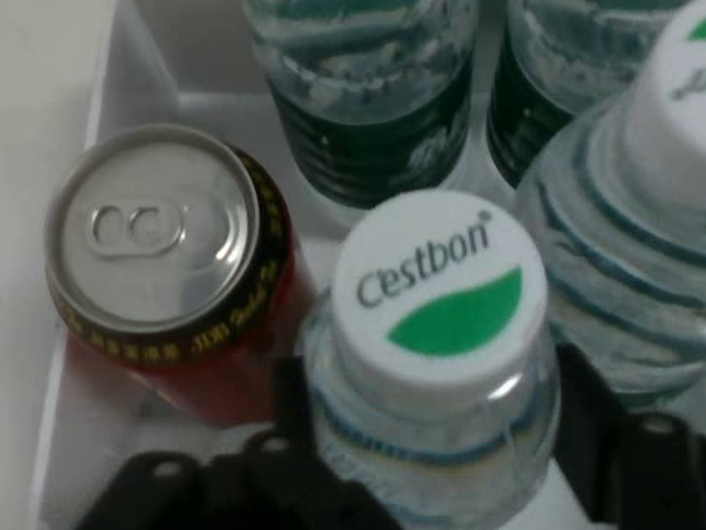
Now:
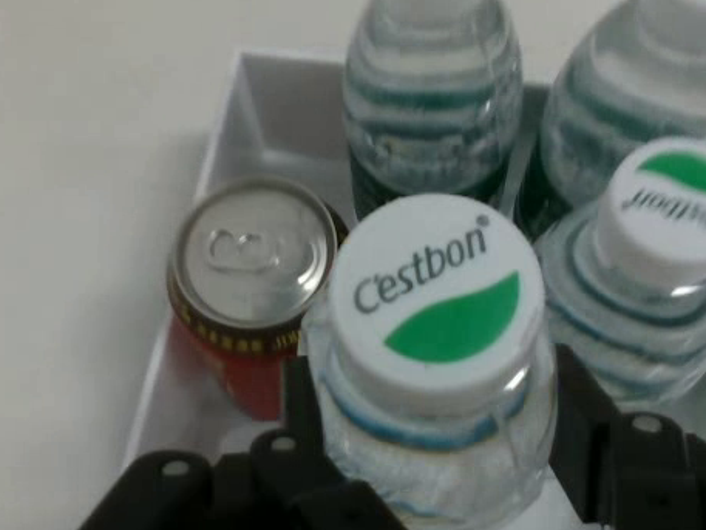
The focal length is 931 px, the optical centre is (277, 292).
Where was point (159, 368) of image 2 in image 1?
[60, 390]
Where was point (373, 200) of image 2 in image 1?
[308, 138]
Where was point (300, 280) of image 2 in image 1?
[218, 256]
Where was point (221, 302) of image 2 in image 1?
[118, 301]
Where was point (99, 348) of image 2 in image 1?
[10, 359]
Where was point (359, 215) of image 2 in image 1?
[295, 159]
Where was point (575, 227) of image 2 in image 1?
[579, 142]
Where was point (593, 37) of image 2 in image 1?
out of view
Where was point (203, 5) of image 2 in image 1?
out of view
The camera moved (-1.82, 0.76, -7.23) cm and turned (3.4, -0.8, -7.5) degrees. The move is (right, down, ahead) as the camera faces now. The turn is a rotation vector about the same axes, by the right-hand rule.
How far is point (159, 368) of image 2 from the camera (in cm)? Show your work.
Same point in image 1: (60, 390)
Lens distortion: small
Corrected for the turn = (60, 390) rotated by (-3.4, 0.8, 7.5) degrees = (58, 417)
Shift in x = 58 − 159 = -101 px
Pixels from centre = 58 − 277 = -219 px
Depth = (focal length × move right − pixels from centre × move ahead) / shift = (931 × (-1.82) − (-219) × (-7.23)) / (-101) = (-1694.42 − 1583.37) / (-101) = -3277.79 / (-101) = 32.5 cm
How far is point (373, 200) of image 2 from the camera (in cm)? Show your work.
Same point in image 1: (308, 138)
Lens distortion: small
Corrected for the turn = (308, 138) rotated by (-3.4, 0.8, 7.5) degrees = (337, 200)
Shift in x = 337 − 373 = -36 px
Pixels from centre = 337 − 277 = 60 px
Depth = (focal length × move right − pixels from centre × move ahead) / shift = (931 × (-1.82) − 60 × (-7.23)) / (-36) = (-1694.42 − (-433.8)) / (-36) = -1260.62 / (-36) = 35.0 cm
